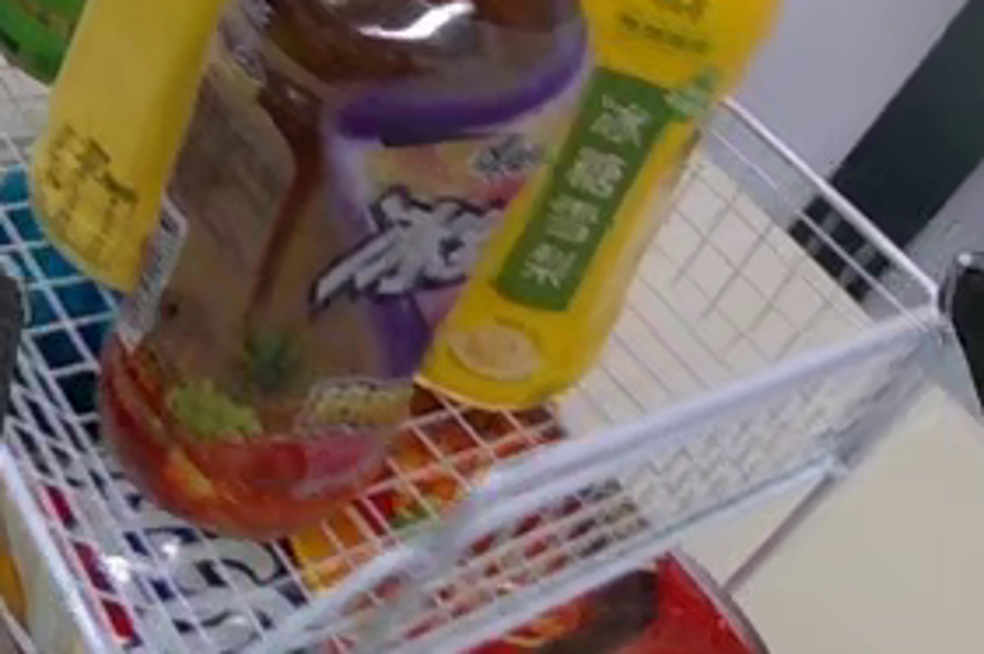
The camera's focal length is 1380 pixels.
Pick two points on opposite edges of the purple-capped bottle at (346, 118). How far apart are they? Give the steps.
Real size ≈ 5.9 cm
Edges: (208, 72), (526, 179)
Size in pixels = √((526 - 208)² + (179 - 72)²) = 336 px
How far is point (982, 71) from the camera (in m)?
0.81
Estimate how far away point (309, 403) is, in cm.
25.9
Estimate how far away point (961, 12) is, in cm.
80.9
